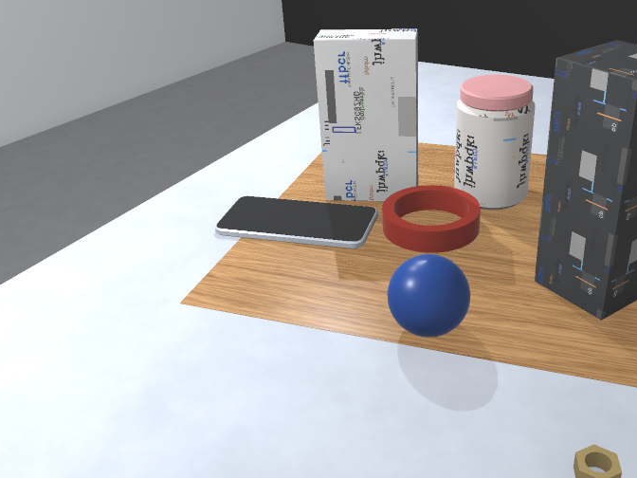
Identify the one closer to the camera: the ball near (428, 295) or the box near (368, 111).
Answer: The ball.
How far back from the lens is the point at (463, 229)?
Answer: 684 mm.
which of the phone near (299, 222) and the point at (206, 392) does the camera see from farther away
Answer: The phone near (299, 222).
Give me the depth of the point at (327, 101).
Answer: 740 mm.
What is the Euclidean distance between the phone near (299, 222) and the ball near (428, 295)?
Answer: 237 mm.
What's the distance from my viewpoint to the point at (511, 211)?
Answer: 748 mm.
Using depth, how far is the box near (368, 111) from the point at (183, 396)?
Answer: 352 mm.
